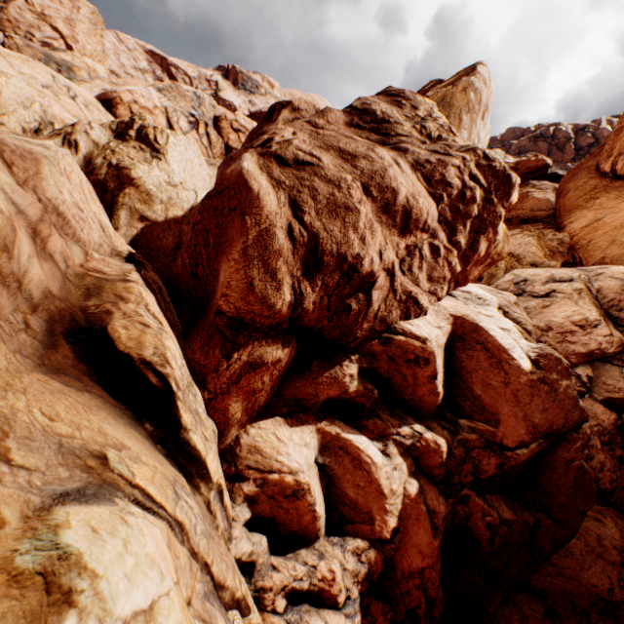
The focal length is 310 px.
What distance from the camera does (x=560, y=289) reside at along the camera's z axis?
65.4 ft

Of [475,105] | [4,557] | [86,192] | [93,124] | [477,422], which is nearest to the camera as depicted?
[4,557]

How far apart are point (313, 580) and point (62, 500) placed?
778 centimetres

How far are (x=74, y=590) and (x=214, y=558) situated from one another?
3.74 metres

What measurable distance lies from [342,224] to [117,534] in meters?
10.1

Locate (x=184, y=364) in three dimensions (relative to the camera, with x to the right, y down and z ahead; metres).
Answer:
(-4.09, 1.68, 10.02)

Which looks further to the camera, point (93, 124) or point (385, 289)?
point (93, 124)

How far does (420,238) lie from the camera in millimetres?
13609

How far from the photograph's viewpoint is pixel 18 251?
23.9ft

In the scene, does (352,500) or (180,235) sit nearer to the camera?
(352,500)

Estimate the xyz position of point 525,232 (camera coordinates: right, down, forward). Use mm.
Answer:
(19001, -7087, 27828)

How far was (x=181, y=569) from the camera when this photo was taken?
5129mm

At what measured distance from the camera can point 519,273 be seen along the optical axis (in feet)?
69.6

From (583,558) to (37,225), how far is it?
2482 cm

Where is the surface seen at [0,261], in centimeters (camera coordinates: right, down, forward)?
(-677, -109, 678)

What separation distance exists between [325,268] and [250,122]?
47.5m

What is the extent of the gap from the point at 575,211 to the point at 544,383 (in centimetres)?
2364

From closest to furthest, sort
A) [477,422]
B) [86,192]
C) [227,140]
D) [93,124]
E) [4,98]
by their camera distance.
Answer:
[477,422] → [86,192] → [4,98] → [93,124] → [227,140]

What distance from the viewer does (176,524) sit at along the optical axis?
5.52m

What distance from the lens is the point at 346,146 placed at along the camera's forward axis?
43.3ft

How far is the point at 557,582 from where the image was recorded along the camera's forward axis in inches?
539

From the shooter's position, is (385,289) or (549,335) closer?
(385,289)

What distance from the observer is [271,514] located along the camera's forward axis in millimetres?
9852
